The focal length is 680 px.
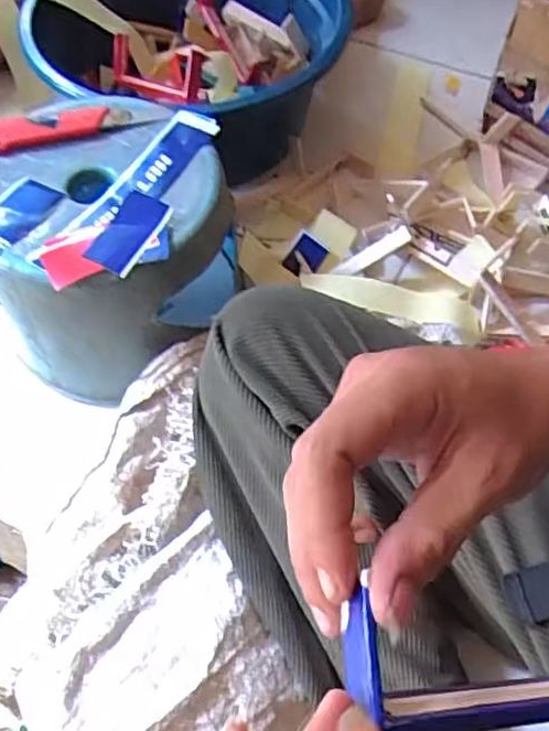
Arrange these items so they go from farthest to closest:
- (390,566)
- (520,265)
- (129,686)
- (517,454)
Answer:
(520,265)
(129,686)
(517,454)
(390,566)

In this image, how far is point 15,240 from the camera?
568 millimetres

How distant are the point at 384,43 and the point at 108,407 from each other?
0.668 meters

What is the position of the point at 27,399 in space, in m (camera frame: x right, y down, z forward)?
(-0.241, 0.035, 0.664)

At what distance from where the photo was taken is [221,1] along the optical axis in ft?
2.820

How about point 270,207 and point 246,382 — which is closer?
point 246,382

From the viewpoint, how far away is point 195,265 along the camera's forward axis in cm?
60.7

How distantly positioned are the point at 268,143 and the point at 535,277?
32.5cm

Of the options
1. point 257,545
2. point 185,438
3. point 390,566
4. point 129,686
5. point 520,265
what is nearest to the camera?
point 390,566

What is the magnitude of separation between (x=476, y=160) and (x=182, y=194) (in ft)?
1.387

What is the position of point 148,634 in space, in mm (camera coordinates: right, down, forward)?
(-90, 191, 469)

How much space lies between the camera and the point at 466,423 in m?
0.236

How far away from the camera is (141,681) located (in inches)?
17.93

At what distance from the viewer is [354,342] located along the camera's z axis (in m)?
0.494

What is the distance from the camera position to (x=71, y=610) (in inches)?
19.04

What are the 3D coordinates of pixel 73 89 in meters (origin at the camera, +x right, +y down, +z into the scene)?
(-0.204, -0.277, 0.721)

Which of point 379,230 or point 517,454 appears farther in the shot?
point 379,230

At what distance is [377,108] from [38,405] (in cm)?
59.3

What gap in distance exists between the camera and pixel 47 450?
64.0cm

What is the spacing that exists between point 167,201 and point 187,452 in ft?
0.682

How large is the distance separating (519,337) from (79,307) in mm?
426

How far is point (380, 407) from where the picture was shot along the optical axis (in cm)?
22.5

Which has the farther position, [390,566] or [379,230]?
[379,230]
